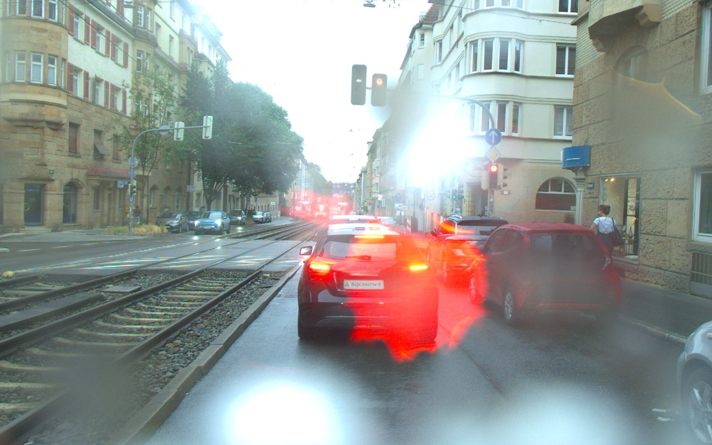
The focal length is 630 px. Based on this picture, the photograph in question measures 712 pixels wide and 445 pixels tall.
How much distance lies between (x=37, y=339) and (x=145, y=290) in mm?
4300

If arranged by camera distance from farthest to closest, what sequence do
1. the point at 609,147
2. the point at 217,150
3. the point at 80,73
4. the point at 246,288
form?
the point at 217,150
the point at 80,73
the point at 609,147
the point at 246,288

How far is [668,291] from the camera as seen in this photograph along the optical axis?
12728 millimetres

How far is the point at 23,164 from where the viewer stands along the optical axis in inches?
1335

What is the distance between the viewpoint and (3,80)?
33.8 metres

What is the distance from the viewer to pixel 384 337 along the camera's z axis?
7581mm

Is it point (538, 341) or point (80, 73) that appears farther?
point (80, 73)

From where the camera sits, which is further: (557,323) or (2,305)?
(2,305)

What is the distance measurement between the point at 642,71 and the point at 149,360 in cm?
1474

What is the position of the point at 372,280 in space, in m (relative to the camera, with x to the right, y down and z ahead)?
(0.20, 0.65, 7.52)

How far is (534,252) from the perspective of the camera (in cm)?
912

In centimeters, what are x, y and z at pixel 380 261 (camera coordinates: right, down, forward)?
(29, 44, 756)

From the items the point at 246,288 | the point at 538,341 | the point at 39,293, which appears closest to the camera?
the point at 538,341

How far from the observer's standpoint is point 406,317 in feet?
24.6

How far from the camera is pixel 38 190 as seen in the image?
35.2 metres

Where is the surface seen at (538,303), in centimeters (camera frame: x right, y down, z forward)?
(258, 110, 894)

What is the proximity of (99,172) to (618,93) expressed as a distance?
33.0m

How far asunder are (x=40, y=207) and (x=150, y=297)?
117ft

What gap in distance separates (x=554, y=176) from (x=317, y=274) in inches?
1158

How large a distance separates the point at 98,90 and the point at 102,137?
2.92 metres

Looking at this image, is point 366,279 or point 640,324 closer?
point 366,279

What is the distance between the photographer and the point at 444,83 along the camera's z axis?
46.9 metres

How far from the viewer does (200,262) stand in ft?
61.4
